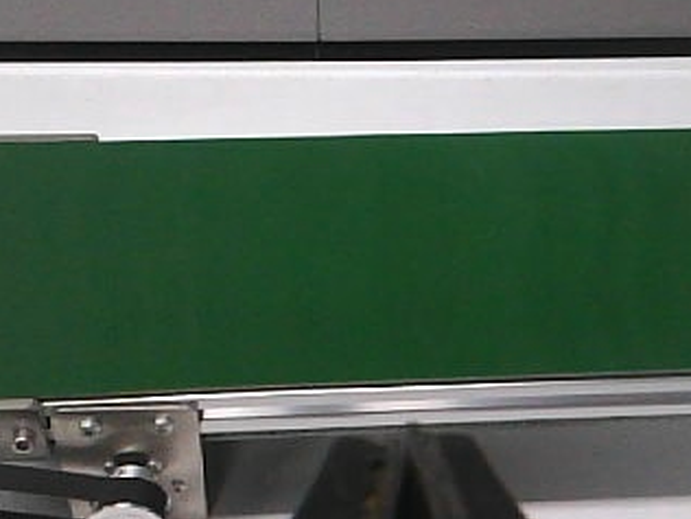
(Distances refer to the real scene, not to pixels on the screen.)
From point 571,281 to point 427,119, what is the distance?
0.752 ft

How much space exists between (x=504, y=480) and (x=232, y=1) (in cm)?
34.8

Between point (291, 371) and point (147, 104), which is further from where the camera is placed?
point (147, 104)

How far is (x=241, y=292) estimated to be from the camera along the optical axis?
0.410m

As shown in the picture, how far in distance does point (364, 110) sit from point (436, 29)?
0.078 meters

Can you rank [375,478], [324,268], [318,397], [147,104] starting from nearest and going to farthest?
[375,478], [318,397], [324,268], [147,104]

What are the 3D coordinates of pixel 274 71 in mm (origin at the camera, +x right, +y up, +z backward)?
(-43, 115, -660)

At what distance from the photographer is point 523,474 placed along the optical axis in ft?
1.407

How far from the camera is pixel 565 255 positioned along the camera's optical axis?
424mm

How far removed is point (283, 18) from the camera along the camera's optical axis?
65.2 centimetres

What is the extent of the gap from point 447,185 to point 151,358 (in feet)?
0.492

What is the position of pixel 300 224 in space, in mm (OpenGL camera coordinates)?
(-18, 14, -439)

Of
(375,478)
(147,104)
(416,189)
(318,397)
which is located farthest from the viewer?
(147,104)

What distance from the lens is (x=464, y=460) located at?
10.9cm

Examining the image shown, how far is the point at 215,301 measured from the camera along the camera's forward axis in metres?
0.406

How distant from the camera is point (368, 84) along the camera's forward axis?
0.648 meters

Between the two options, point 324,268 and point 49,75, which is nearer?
point 324,268

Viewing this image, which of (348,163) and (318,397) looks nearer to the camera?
(318,397)

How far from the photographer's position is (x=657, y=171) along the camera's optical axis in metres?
0.463

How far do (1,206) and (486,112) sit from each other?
292mm

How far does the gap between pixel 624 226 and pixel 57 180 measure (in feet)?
0.779

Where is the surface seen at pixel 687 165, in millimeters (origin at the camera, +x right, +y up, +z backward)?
(151, 41, -466)

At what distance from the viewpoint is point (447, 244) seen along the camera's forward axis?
1.408ft
